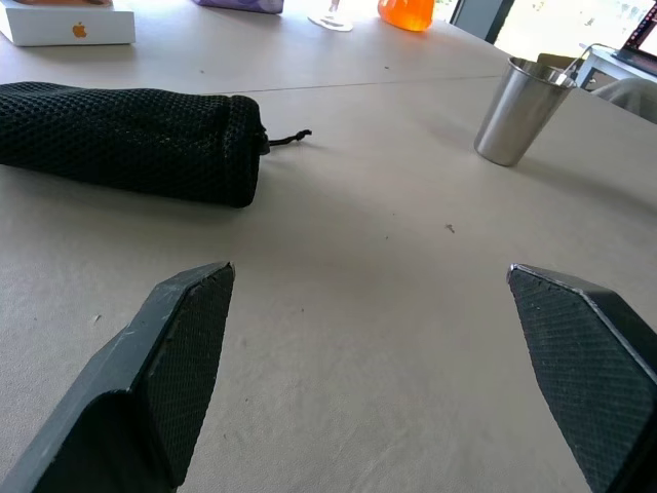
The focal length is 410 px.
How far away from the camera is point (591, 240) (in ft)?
0.94

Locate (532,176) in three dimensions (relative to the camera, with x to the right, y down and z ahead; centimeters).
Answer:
(17.4, -6.2, 34.6)

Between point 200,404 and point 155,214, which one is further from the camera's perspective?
point 155,214

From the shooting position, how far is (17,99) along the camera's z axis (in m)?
0.19

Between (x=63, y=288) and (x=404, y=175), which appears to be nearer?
(x=63, y=288)

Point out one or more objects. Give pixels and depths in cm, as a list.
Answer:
- pouch [133,140]: 19.4 cm

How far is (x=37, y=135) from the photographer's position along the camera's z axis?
18.5cm

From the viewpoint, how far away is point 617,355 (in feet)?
0.21

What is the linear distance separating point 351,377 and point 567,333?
9.5cm

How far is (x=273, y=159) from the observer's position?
0.26 metres

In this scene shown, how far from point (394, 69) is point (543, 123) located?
0.19 metres

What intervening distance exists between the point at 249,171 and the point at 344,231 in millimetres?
61

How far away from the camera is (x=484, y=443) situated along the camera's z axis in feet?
0.50

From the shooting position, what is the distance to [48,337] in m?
0.14

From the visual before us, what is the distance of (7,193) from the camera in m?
0.18

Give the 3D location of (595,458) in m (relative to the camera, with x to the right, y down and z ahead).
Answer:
(0.045, 0.036, 0.068)

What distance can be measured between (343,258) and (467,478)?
4.30 inches
